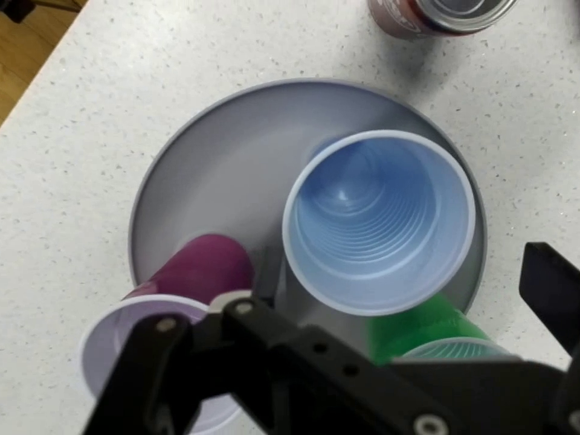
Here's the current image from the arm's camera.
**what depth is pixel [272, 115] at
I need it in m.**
The camera sees pixel [272, 115] at a depth of 0.302 m.

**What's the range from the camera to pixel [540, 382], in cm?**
From where the picture was taken, pixel [540, 382] is about 8.4 cm away.

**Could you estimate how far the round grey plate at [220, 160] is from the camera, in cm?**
From the lens, the round grey plate at [220, 160] is about 31.5 cm away.

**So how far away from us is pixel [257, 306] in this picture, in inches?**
From the lens, pixel [257, 306] is about 4.5 in away.

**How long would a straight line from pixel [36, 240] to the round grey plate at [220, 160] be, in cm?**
Pixel [36, 240] and the round grey plate at [220, 160] are 15.3 cm apart.

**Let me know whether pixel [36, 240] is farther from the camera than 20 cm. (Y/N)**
Y.

